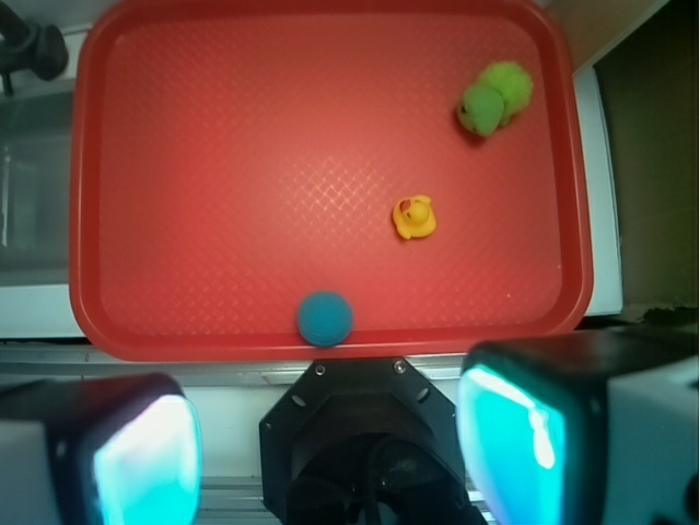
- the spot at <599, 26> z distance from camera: 24.8 centimeters
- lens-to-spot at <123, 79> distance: 28.3 centimeters
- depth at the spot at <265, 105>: 28.6 centimeters
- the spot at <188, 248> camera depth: 27.8 centimeters
